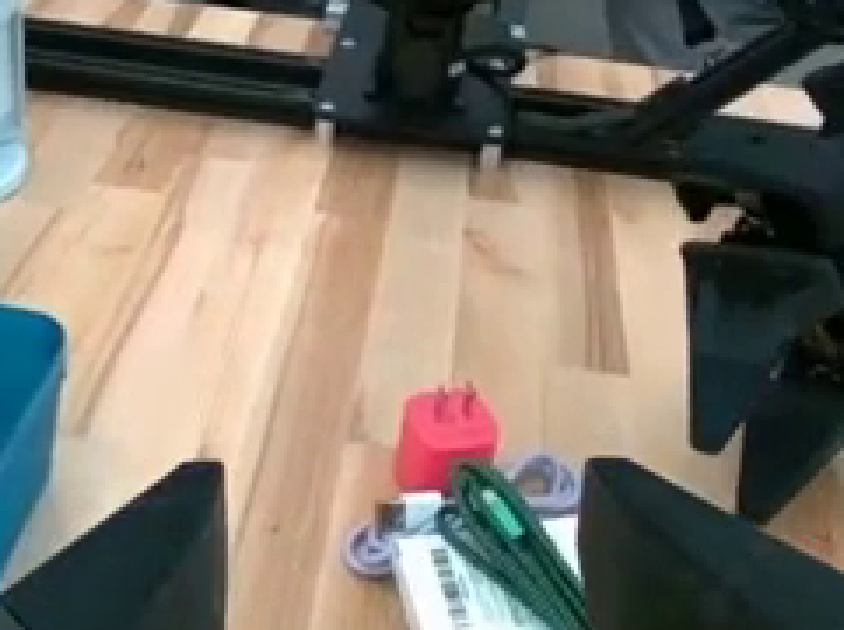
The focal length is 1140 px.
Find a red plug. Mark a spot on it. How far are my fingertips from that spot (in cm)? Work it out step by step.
Where the fingertips would meet: at (416, 514), depth ≈ 11.0 cm
Red plug: at (450, 428), depth ≈ 45.7 cm
Ahead = object depth - fingertip depth = 45.7 - 11.0 = 34.7 cm
Right of the fingertips ≈ 4.5 cm
Down from the fingertips ≈ 2.6 cm
Total distance = √(ahead² + right² + down²) = √(34.7² + 4.5² + 2.6²) = 35.1 cm
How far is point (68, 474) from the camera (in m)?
0.47
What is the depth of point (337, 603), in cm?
42.8
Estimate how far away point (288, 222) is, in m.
0.65
